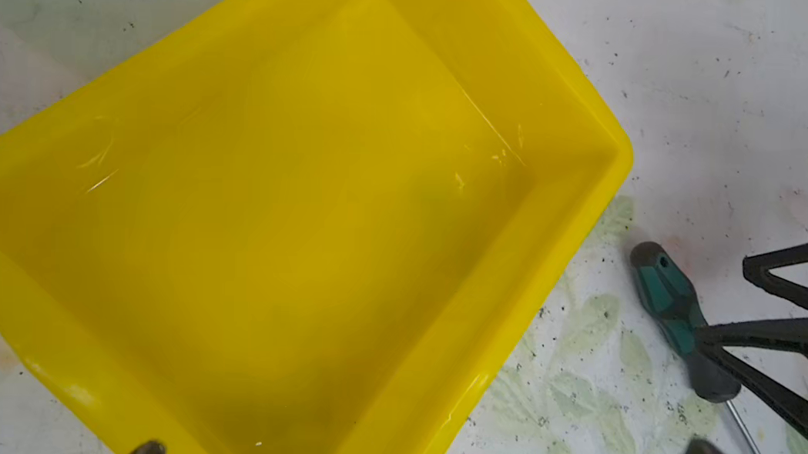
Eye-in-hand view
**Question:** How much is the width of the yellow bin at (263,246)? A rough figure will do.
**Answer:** 17 centimetres

